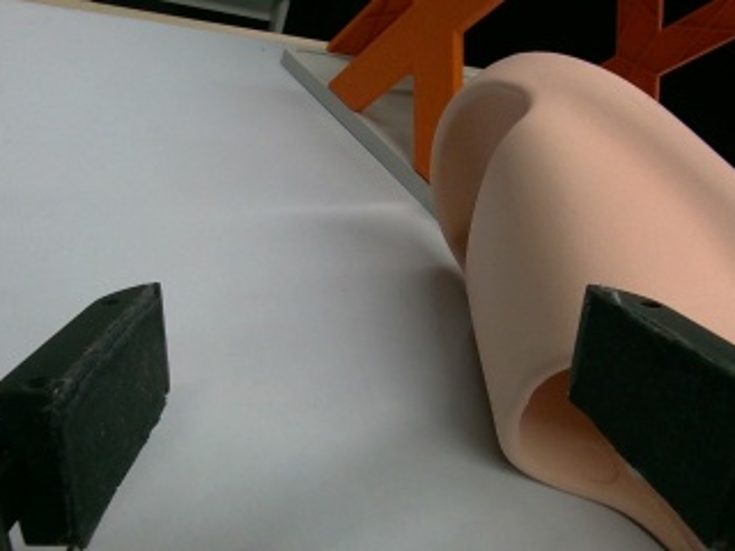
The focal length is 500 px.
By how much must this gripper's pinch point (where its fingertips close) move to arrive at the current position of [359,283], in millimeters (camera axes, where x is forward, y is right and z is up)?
(103, -5, 3)

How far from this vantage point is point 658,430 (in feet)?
0.269

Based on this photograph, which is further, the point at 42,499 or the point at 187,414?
the point at 187,414

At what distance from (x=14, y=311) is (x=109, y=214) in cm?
5.9

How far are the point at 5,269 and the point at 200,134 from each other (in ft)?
0.453

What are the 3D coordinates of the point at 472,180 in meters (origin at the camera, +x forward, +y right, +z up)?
(0.212, 0.043, 0.040)

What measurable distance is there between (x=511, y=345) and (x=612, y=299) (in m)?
0.063

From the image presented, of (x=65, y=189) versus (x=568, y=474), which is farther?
(x=65, y=189)

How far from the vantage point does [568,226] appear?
0.150 meters

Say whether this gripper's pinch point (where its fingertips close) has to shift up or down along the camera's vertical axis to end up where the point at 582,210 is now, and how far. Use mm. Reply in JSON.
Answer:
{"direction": "up", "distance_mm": 25}

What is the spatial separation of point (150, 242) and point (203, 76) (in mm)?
185

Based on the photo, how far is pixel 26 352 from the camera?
0.436ft

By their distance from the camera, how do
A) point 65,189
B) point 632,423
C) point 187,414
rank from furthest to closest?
point 65,189 > point 187,414 > point 632,423

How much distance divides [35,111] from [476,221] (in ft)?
0.692

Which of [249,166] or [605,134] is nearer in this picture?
[605,134]

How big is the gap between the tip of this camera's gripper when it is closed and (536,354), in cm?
5.0

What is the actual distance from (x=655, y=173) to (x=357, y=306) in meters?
0.111

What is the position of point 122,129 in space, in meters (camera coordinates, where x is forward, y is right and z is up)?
(0.239, -0.123, 0.073)

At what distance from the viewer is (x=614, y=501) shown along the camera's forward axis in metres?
0.171

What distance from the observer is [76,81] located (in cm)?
25.9

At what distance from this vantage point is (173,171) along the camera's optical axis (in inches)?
9.02

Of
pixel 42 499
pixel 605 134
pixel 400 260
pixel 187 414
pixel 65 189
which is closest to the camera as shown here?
pixel 42 499

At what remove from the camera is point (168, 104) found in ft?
0.909

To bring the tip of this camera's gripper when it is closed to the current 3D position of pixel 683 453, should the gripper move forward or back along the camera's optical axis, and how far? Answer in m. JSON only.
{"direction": "back", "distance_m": 0.035}

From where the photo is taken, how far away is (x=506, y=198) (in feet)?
0.544

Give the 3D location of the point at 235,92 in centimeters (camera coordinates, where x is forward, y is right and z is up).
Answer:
(32.1, -8.7, 12.1)

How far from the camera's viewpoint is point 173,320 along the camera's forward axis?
0.163 meters
